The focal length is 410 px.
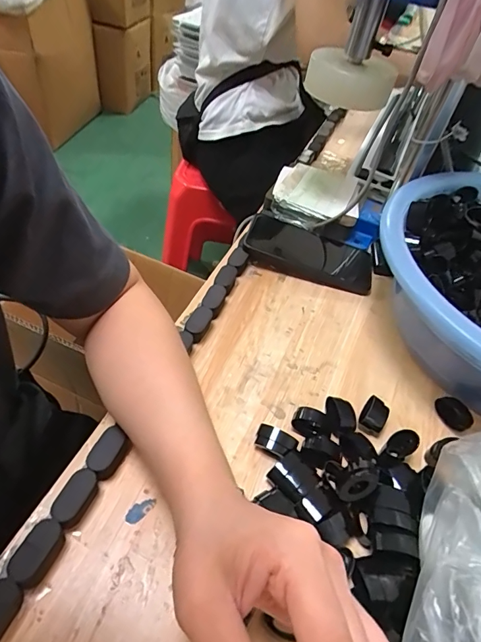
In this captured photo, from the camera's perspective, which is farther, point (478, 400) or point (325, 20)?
point (325, 20)

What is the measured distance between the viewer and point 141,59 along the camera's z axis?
2.314 m

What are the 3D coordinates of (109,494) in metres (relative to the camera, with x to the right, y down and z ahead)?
(-0.096, 0.127, 0.304)

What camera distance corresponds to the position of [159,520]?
11.67 inches

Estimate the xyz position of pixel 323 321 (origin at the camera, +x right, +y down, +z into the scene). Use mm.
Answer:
(93, 1, 461)

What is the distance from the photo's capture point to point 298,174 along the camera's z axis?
1.992 feet

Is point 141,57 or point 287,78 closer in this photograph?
point 287,78

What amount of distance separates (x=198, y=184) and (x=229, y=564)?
3.014 feet

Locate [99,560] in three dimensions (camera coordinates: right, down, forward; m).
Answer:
(-0.094, 0.159, 0.275)

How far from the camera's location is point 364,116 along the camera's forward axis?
87.3cm

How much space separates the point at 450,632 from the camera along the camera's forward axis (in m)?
0.168

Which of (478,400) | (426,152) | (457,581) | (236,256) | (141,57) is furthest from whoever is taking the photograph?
(141,57)

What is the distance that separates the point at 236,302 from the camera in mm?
466

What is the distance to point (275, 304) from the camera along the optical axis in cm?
47.1

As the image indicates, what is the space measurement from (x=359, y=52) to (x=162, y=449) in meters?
0.438

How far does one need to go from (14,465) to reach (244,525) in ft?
1.034

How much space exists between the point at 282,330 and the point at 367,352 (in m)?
0.094

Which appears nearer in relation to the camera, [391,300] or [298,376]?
[298,376]

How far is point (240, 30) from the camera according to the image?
745 millimetres

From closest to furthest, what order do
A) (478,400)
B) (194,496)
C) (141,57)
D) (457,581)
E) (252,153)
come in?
(457,581) < (194,496) < (478,400) < (252,153) < (141,57)

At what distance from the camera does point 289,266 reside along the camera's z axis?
1.659 feet

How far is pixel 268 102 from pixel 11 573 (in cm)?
87.4

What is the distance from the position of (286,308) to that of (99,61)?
7.741ft
